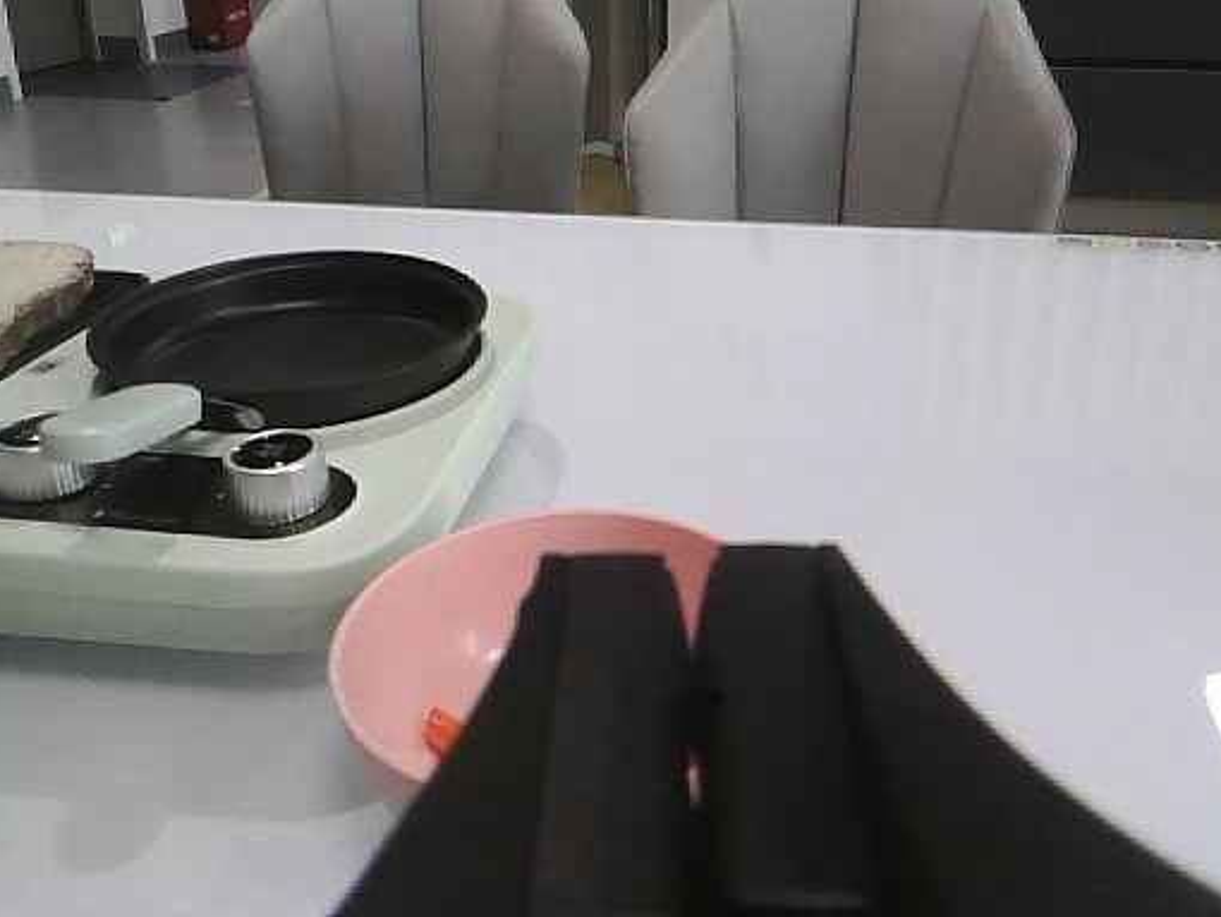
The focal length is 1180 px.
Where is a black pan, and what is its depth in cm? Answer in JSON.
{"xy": [326, 336], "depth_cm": 55.5}
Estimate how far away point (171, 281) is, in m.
0.554
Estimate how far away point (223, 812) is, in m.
0.354
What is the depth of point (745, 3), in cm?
134.4
